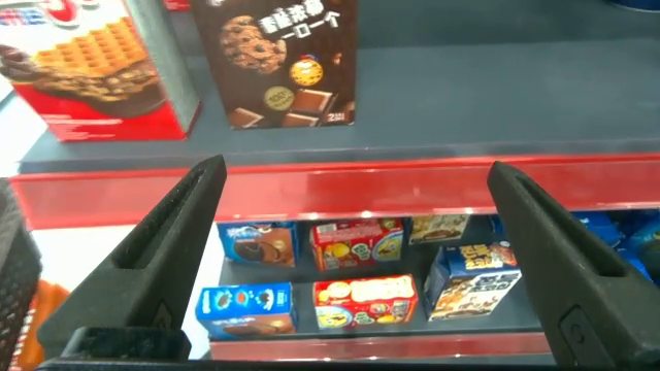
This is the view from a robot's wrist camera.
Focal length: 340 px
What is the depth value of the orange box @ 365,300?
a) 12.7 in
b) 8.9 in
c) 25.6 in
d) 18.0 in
d
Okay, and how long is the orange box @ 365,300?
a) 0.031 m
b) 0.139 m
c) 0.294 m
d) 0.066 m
b
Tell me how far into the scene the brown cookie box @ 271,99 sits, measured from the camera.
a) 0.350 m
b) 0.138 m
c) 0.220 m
c
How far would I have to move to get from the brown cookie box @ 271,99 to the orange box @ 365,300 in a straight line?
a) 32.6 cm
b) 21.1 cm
a
